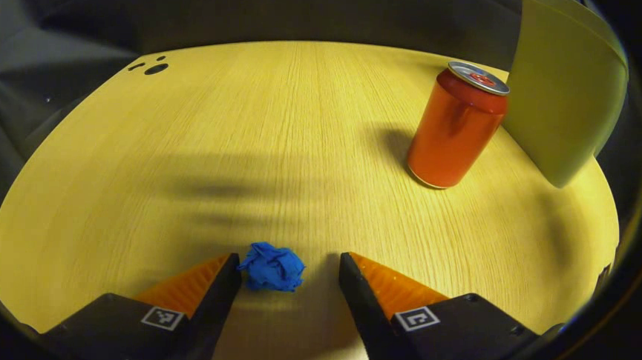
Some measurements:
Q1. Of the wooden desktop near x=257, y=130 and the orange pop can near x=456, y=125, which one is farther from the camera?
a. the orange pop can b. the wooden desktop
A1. b

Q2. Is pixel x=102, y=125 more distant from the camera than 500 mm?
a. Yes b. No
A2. b

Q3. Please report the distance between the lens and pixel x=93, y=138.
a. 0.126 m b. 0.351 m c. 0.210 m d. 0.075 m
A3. c

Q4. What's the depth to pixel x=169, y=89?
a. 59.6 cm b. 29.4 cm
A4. b

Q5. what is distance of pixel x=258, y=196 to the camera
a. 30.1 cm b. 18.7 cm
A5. b

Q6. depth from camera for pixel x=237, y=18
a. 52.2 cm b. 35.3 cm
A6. b

